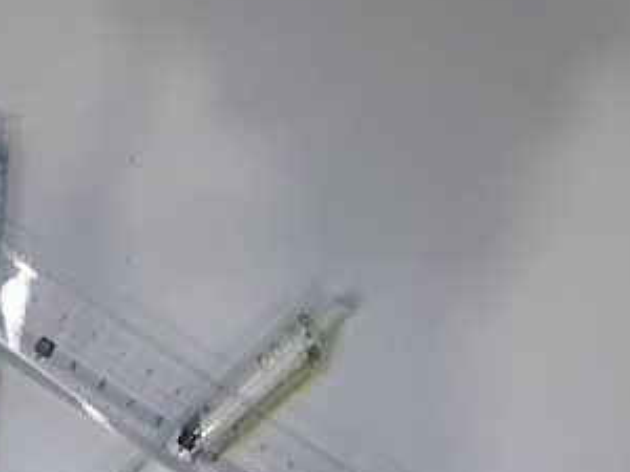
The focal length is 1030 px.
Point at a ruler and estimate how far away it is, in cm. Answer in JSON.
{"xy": [127, 372], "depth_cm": 31.3}
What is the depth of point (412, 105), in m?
0.30
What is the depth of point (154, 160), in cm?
30.7
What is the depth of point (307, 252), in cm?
30.5
